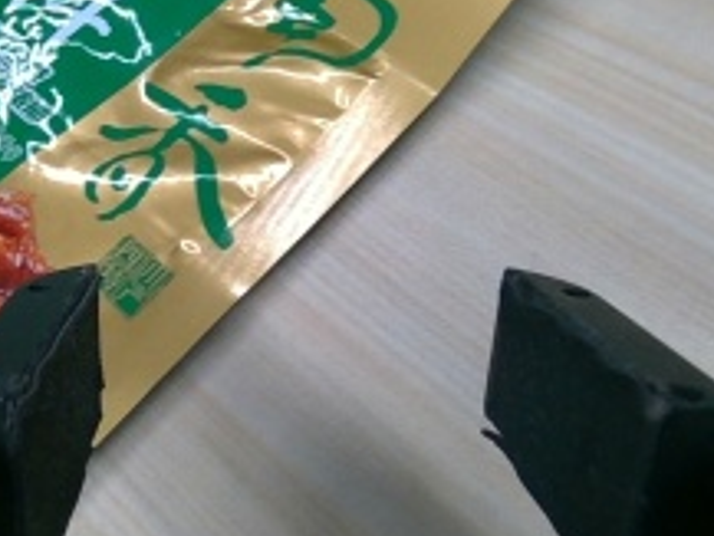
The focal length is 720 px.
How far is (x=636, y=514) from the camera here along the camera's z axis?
74mm

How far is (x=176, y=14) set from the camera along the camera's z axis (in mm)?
169

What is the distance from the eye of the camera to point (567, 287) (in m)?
0.096

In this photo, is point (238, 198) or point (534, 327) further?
point (238, 198)

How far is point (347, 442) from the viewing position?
0.140m

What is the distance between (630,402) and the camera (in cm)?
7.5

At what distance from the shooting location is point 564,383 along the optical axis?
86mm

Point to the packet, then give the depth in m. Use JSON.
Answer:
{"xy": [24, 116], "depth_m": 0.153}

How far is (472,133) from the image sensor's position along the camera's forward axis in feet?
0.545

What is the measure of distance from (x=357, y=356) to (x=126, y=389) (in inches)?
1.84

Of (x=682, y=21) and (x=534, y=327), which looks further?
(x=682, y=21)

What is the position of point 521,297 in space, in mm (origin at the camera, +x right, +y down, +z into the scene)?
(20, 4, 95)

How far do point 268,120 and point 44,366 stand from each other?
10.2 cm

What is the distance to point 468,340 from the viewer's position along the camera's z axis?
148 mm

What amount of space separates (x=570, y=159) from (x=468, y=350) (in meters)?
0.049

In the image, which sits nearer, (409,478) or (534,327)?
(534,327)

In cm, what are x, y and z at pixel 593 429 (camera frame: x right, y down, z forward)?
(2.4, 1.7, 8.1)
